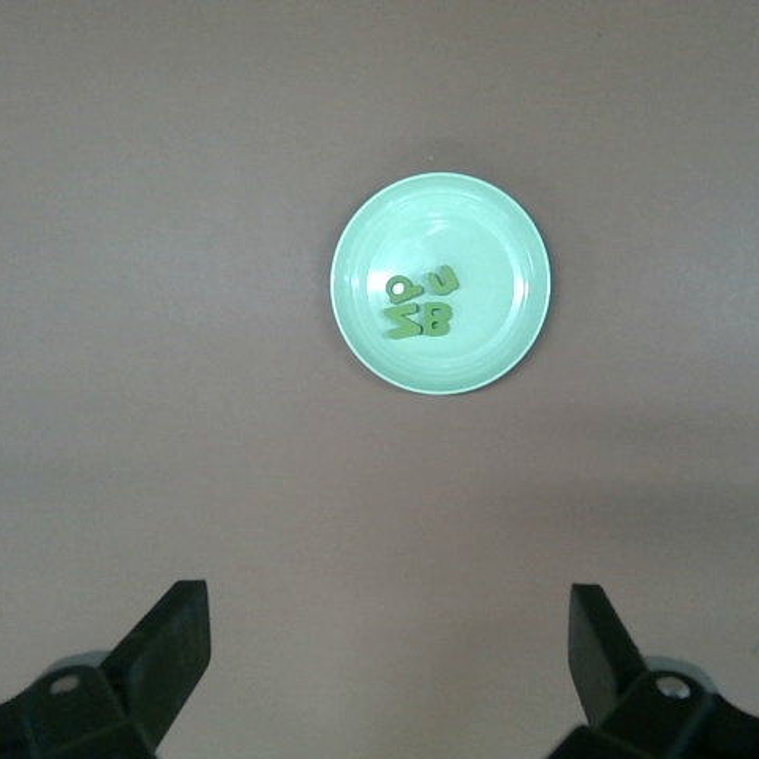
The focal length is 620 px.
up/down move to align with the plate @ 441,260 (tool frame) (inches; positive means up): 5.7
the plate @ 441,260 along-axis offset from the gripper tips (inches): 16.7
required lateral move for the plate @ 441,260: right
